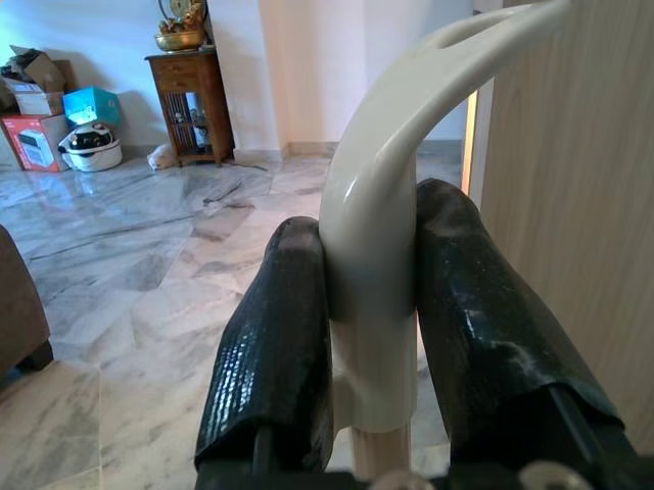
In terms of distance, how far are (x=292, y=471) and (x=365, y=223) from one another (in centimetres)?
4.5

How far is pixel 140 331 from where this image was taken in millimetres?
1288

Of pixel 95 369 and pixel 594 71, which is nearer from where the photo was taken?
pixel 594 71

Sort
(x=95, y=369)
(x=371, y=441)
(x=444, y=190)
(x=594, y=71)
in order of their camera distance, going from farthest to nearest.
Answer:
(x=95, y=369) → (x=594, y=71) → (x=371, y=441) → (x=444, y=190)

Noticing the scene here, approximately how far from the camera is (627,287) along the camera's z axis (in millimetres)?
573

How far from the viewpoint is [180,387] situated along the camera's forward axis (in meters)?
1.068

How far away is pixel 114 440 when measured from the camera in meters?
0.946

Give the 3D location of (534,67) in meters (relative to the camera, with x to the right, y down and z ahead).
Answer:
(0.243, -0.200, 0.475)

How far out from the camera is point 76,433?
977 mm

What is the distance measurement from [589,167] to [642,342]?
29.2cm

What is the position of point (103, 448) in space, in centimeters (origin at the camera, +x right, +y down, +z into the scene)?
(-50.3, 47.3, 93.0)

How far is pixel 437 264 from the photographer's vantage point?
68 mm

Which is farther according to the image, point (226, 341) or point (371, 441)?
point (371, 441)

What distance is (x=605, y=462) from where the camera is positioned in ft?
0.213

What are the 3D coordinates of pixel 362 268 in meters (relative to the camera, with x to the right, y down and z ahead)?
(0.007, 0.006, 0.079)

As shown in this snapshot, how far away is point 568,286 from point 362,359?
0.618 m

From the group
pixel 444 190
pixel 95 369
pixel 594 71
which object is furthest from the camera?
pixel 95 369

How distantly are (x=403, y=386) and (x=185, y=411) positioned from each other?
40.93 inches

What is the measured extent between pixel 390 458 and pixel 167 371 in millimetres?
1152

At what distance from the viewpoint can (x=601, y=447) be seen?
0.063m

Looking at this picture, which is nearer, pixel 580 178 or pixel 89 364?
pixel 580 178

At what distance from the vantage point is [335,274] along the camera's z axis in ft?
0.268
